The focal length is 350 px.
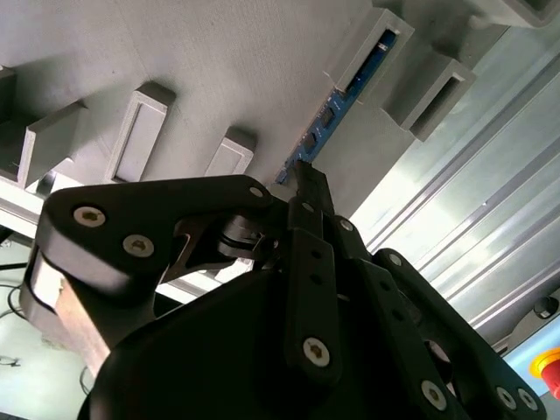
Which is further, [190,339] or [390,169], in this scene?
[390,169]

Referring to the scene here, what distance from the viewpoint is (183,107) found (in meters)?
0.178

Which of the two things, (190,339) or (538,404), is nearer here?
(190,339)

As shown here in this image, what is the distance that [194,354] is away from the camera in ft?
0.205

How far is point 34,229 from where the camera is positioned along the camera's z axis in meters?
0.228

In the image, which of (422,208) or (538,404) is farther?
(422,208)

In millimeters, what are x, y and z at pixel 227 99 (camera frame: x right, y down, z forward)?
(-26, -55, 175)

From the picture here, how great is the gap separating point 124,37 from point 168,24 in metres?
0.022

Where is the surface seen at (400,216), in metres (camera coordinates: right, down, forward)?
(0.077, 0.006, 0.221)

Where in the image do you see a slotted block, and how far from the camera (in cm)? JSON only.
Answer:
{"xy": [367, 62], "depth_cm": 14.5}

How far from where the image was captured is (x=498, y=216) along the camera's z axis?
0.220 metres

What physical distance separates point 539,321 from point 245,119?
0.239 metres

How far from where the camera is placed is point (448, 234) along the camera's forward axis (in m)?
0.228

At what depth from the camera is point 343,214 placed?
21.3cm

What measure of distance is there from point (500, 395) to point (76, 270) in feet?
0.334

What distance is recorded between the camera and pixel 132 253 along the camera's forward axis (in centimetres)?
7.3

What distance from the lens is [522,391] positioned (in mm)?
89

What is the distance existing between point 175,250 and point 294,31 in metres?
0.117

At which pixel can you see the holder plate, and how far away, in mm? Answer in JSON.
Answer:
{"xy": [218, 69], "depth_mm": 168}
